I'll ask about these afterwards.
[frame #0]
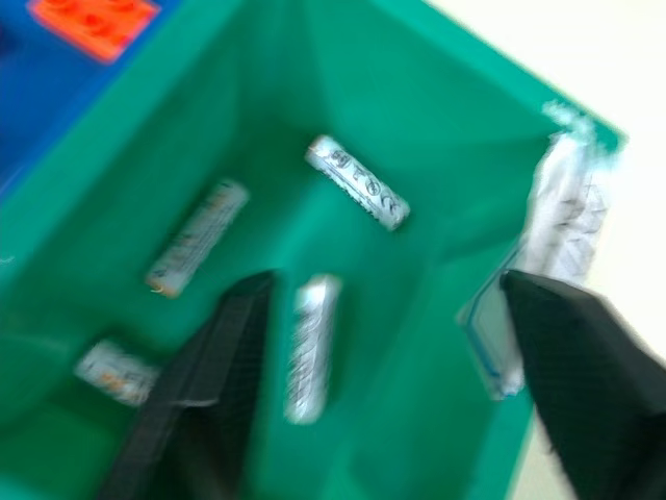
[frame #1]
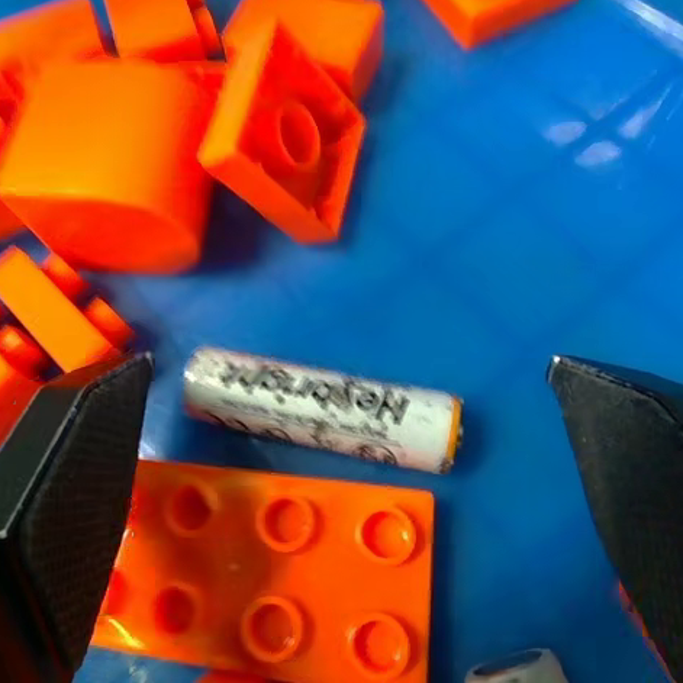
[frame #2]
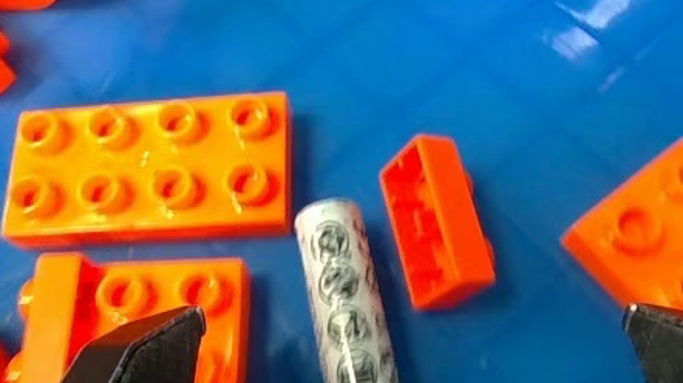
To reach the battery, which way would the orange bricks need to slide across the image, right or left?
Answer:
right
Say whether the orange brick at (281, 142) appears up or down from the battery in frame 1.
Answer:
up
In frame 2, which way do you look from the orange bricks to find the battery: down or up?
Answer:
down
